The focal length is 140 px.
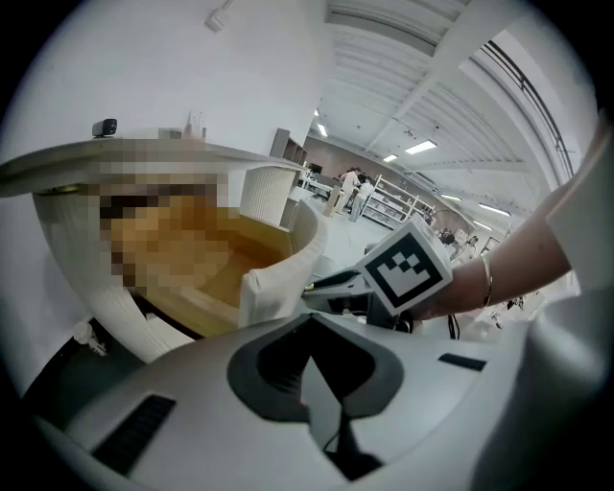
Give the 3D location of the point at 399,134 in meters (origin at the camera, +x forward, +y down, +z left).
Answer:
(2.598, -2.623, -2.190)

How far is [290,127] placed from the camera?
1.28 metres

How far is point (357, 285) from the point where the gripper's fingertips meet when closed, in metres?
0.06

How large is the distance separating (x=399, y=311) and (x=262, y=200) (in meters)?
0.78

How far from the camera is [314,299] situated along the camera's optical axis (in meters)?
0.18

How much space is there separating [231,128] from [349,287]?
101.4 cm

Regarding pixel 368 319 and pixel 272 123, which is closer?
pixel 368 319

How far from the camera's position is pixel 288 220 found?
147.1 cm

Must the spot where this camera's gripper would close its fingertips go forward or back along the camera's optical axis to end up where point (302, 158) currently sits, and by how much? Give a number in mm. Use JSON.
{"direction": "forward", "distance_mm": 1679}

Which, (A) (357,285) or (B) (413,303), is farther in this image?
(A) (357,285)

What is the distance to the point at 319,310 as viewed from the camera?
0.598 feet

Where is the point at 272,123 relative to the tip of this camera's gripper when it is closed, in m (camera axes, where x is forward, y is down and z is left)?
(0.875, -1.074, 0.297)

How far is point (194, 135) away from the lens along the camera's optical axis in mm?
454

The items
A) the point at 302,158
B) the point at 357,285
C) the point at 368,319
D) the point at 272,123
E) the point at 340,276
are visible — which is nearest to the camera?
the point at 368,319

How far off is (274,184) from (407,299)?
2.487 ft

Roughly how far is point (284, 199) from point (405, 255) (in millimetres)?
832

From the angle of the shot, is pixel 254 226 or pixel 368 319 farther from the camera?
pixel 254 226

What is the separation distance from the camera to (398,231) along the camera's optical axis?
0.313ft

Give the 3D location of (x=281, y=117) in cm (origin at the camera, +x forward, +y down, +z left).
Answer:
(104.5, -115.1, 23.4)

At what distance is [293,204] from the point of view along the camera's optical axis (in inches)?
54.21

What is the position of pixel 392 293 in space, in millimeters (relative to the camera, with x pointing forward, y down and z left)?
(102, 39, -68)

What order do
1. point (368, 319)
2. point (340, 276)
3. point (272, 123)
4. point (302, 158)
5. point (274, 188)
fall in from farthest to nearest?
1. point (302, 158)
2. point (272, 123)
3. point (274, 188)
4. point (340, 276)
5. point (368, 319)

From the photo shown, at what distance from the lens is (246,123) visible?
28.81 inches

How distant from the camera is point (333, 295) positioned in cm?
16.1

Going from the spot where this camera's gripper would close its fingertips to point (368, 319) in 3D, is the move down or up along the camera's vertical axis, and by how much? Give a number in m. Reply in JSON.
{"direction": "down", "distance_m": 0.021}

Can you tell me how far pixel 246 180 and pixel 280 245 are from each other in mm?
613

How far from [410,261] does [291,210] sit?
54.61 inches
